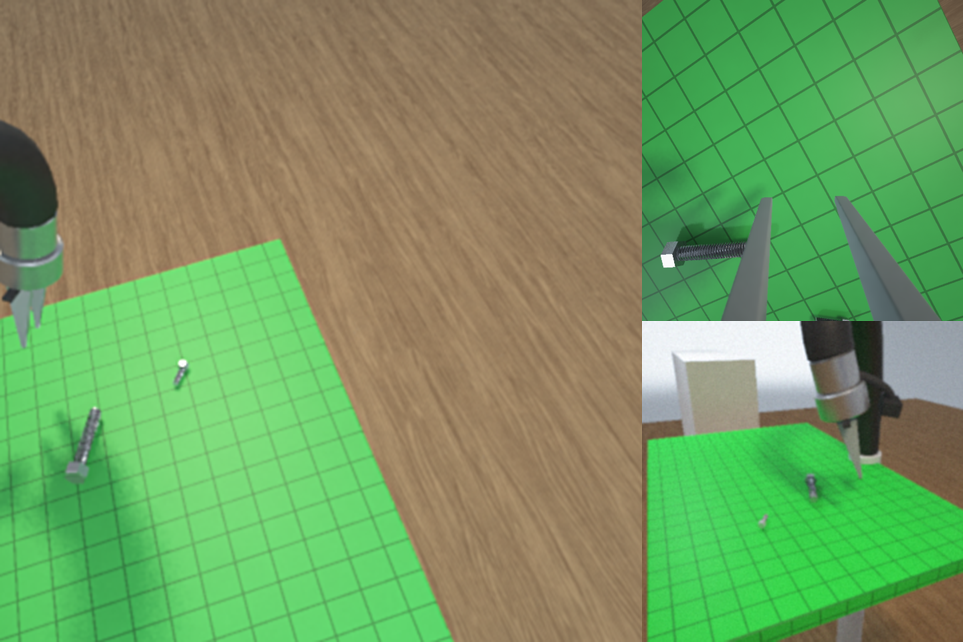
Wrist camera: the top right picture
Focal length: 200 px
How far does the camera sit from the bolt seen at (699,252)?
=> Close to 8.2 inches.
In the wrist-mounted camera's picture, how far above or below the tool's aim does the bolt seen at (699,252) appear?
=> Jog 4.4 inches down.
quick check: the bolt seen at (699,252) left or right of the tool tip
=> Should be left.
